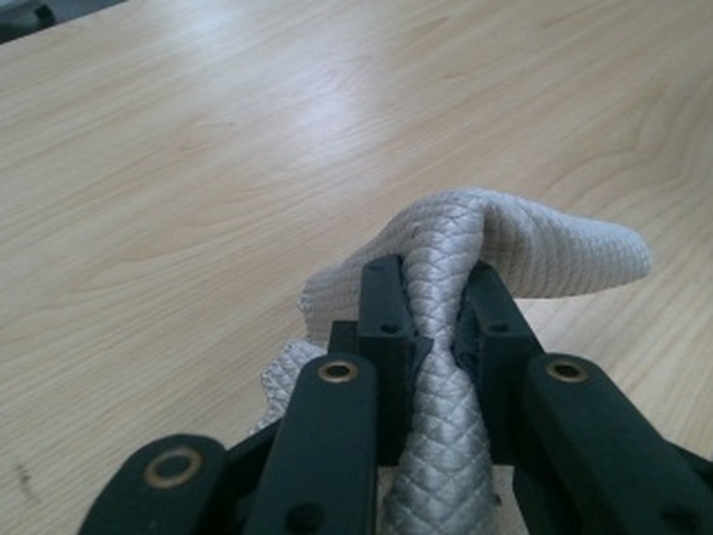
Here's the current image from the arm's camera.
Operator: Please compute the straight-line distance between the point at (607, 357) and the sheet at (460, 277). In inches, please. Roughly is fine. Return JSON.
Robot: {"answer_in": 4}
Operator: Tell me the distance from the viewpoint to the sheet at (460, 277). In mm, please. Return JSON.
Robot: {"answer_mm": 97}
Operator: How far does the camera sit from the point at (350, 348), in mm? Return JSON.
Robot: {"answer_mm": 89}
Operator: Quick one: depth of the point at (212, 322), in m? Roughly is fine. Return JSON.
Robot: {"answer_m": 0.19}
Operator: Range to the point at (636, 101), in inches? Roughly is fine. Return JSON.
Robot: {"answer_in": 10}
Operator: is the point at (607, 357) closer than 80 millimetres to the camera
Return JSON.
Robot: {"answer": false}
